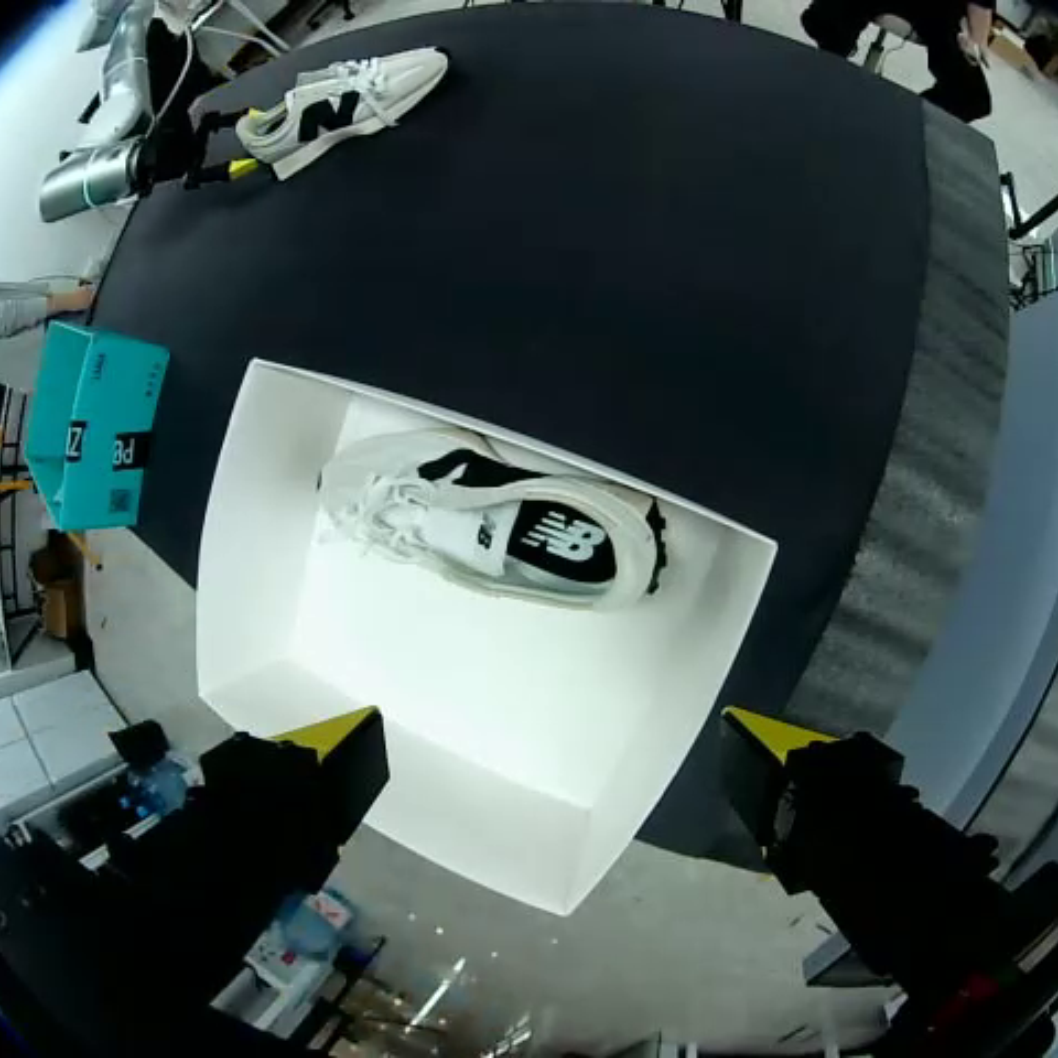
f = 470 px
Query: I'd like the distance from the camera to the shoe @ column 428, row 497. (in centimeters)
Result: It's about 31.6 centimeters away.
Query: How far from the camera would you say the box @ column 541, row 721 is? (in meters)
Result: Somewhere near 0.401 meters.
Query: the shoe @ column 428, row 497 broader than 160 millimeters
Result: No.
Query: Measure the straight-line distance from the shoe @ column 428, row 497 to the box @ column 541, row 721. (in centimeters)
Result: Approximately 22.5 centimeters.
